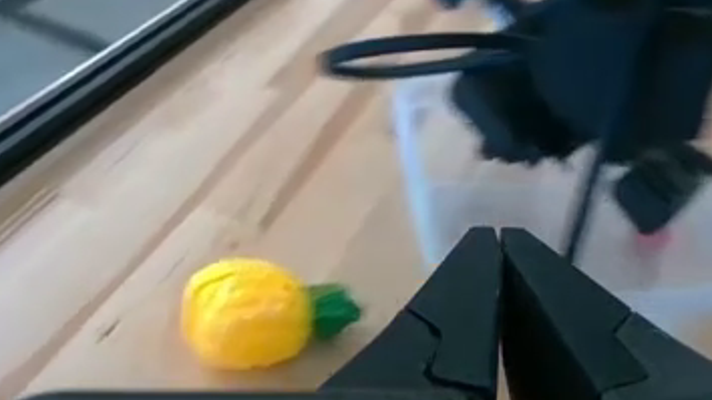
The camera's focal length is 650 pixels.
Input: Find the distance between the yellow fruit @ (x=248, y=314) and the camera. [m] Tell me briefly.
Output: Roughly 0.292 meters.
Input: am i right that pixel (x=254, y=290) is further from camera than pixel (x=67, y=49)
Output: No
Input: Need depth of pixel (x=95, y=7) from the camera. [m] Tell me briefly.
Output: Estimated at 2.242 meters.
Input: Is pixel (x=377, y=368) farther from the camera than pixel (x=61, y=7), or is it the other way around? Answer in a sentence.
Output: Pixel (x=61, y=7) is further away.
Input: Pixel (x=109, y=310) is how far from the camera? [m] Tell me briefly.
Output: About 0.333 meters from the camera.
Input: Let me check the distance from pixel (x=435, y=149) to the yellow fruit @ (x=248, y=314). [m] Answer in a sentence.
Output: They're about 0.193 meters apart.
